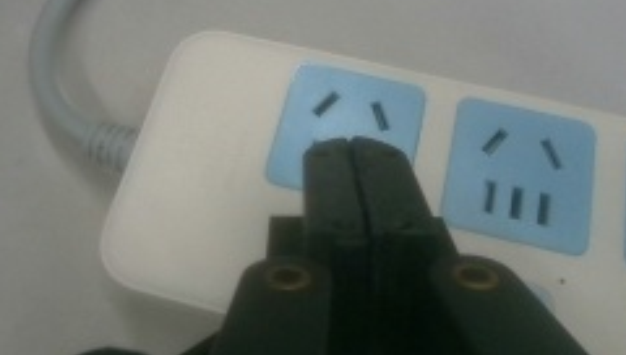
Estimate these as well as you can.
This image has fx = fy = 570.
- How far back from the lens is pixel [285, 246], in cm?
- approx. 8.8 cm
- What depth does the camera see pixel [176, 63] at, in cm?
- approx. 14.4 cm
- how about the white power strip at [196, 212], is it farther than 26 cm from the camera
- nope
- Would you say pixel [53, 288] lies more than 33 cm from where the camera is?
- nope
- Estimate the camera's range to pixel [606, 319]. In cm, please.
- approx. 12.5 cm
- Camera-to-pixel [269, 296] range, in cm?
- approx. 6.9 cm
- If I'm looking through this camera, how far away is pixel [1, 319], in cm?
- approx. 15.0 cm
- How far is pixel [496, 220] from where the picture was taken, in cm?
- approx. 13.1 cm
